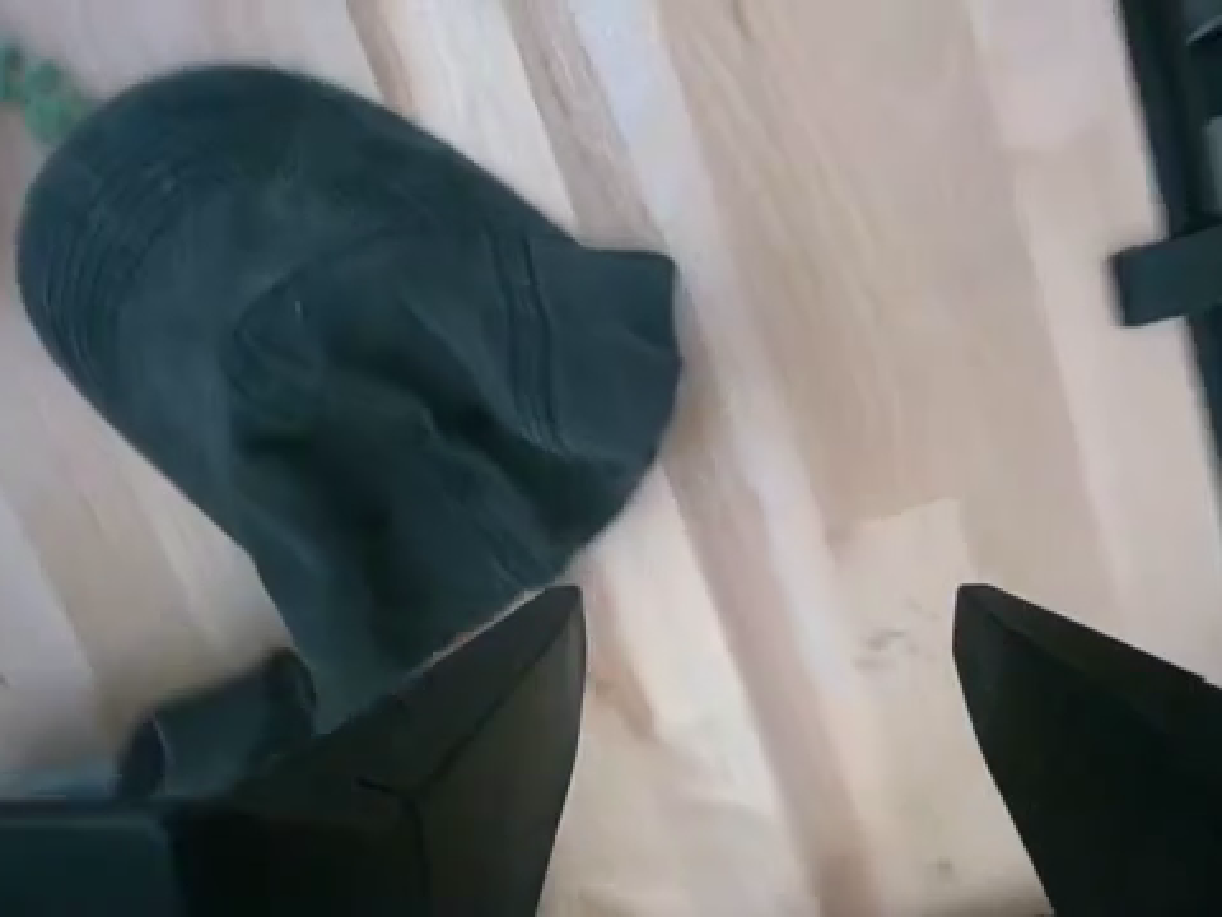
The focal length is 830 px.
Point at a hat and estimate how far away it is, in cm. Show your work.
Pixel: (362, 352)
Opposite edges: (184, 71), (557, 572)
Apparent size = √((557 - 184)² + (572 - 71)²) = 625 px
Physical size ≈ 19.4 cm
Distance = focal length × physical size / apparent size = 830 × 19.4 / 625 = 25.8 cm
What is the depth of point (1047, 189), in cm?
27.0
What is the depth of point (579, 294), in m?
0.248
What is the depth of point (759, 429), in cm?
29.0
